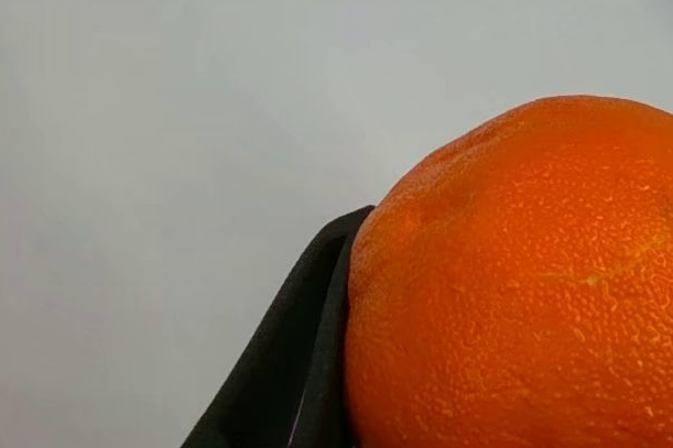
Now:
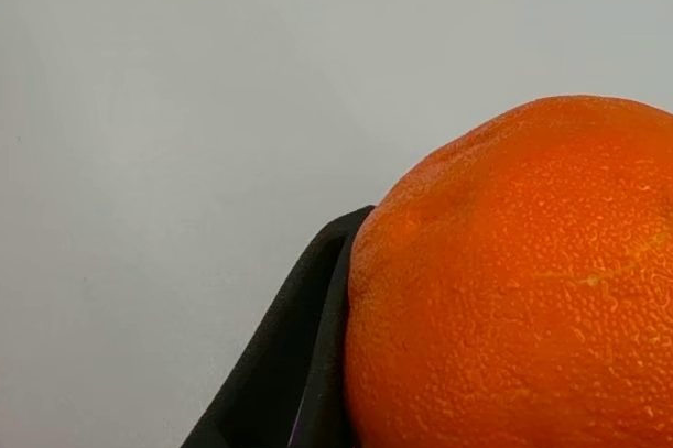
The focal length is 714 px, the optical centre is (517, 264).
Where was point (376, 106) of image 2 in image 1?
[308, 109]
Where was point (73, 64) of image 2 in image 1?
[37, 69]
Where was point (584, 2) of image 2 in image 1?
[507, 11]
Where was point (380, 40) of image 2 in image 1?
[316, 47]
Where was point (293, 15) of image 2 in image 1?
[237, 23]
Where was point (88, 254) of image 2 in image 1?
[52, 240]
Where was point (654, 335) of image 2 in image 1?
moved
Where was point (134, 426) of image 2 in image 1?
[91, 385]
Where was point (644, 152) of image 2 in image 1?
on the gripper
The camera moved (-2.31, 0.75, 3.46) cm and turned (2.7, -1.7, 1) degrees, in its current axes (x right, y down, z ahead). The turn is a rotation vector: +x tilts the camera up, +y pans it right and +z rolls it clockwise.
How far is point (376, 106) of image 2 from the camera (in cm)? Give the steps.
In image 1: (308, 109)
Lens distortion: small
Without the rotation = (308, 109) rotated by (-2.7, 1.7, -1) degrees = (330, 148)
Parallax in x = 330 - 376 = -46 px
Pixels from centre = 330 - 517 = -187 px
Depth = (focal length * move right - pixels from centre * move ahead) / parallax = (714 * (-2.31) - (-187) * 3.46) / (-46) = (-1649.34 - (-647.02)) / (-46) = -1002.32 / (-46) = 21.8 cm
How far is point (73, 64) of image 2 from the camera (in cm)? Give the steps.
In image 1: (37, 69)
Lens distortion: small
Without the rotation = (37, 69) rotated by (-2.7, 1.7, -1) degrees = (69, 116)
Parallax in y = 116 - 64 = 52 px
Pixels from centre = 116 - 264 = -148 px
Depth = (focal length * move down - pixels from centre * move ahead) / parallax = (714 * 0.75 - (-148) * 3.46) / 52 = (535.5 - (-512.08)) / 52 = 1047.58 / 52 = 20.1 cm
